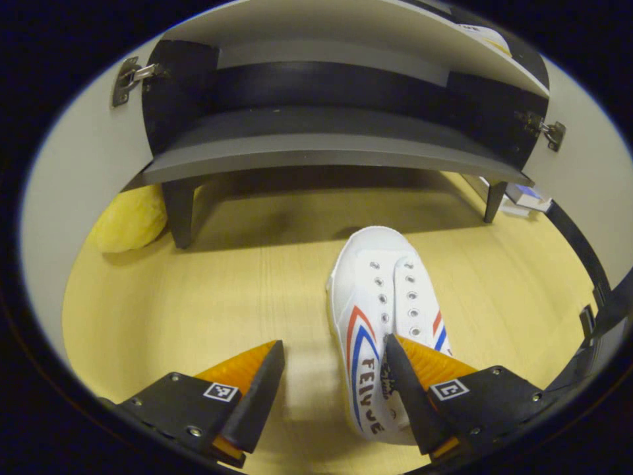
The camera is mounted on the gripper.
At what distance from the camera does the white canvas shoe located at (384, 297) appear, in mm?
158 millimeters

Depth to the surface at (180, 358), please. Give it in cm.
15.1 centimeters

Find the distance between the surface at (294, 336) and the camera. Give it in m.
0.183 meters

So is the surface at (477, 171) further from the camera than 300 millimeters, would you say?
no

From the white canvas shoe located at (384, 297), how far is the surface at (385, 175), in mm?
313 millimeters

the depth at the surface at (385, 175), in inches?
15.3 inches

